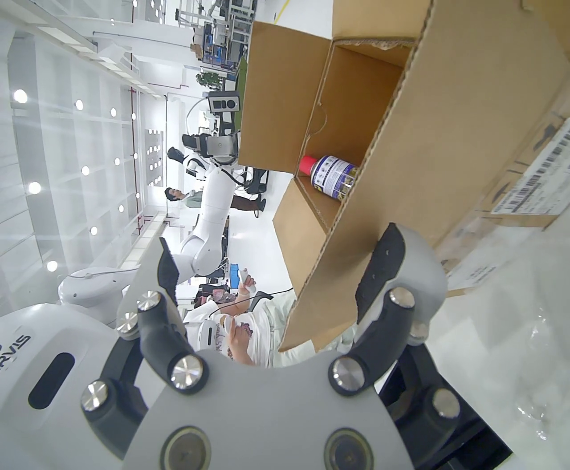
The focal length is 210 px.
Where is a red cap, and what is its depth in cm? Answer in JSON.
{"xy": [307, 162], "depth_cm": 40.0}
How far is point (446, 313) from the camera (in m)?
0.30
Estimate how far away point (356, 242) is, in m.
0.12
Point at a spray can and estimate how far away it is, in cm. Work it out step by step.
Location: (331, 175)
Edges: (318, 190), (333, 156)
Span in the image = √((333 − 318)² + (190 − 156)²) = 37 px
Real span ≈ 6.3 cm
Depth = focal length × real span / span in the image = 210 × 6.3 / 37 = 35.8 cm
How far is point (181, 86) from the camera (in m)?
5.99
